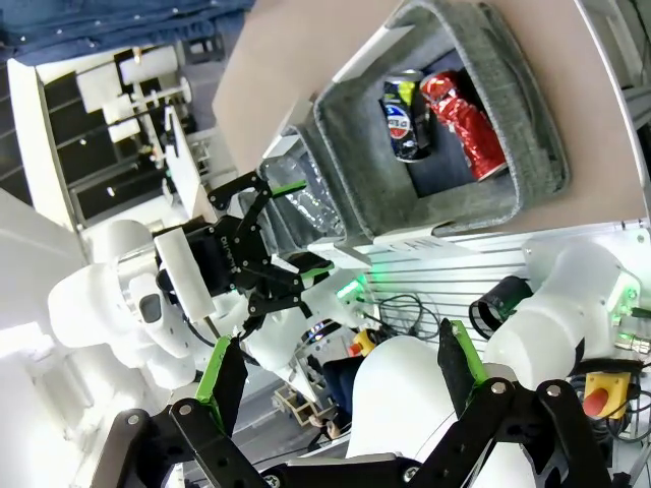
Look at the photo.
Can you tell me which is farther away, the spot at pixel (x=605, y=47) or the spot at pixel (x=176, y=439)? spot at pixel (x=605, y=47)
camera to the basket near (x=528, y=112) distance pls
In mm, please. 290
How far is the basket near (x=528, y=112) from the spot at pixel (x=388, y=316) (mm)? 858
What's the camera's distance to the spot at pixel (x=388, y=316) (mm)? 1085
